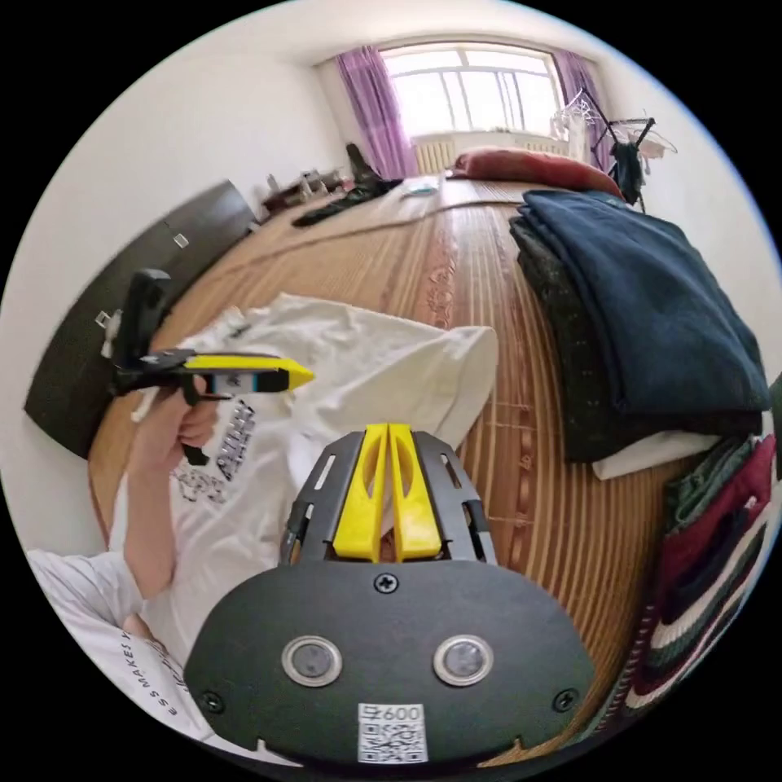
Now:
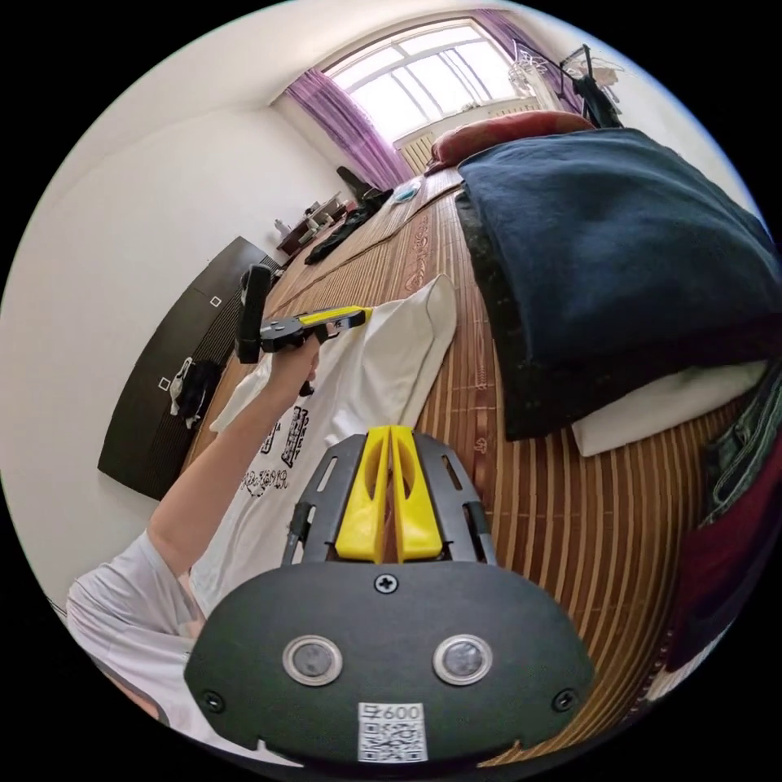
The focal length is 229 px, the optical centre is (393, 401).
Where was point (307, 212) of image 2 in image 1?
[303, 176]
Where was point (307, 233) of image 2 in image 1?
[296, 195]
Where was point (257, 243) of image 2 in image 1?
[243, 192]
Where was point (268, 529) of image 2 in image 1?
[221, 530]
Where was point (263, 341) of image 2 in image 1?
moved
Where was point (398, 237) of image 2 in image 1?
[414, 227]
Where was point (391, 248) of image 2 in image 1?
[403, 235]
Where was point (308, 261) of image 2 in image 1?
[295, 223]
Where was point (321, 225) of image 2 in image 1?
[313, 191]
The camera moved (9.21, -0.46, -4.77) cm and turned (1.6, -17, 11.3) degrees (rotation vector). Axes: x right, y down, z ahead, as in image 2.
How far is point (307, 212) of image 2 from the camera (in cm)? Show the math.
Match in image 1: (303, 176)
Lens distortion: too large to triangulate
Depth by eye ≈ 186.1 cm
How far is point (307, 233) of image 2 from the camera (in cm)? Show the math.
Match in image 1: (296, 195)
Lens distortion: too large to triangulate
Depth by eye ≈ 165.0 cm
